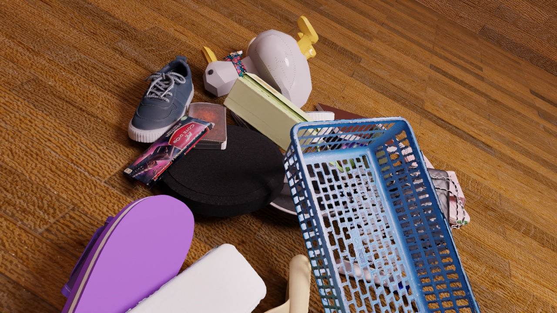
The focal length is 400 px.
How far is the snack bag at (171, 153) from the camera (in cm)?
66.3
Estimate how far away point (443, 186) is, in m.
0.905
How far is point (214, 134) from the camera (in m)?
0.728
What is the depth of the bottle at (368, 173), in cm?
79.4
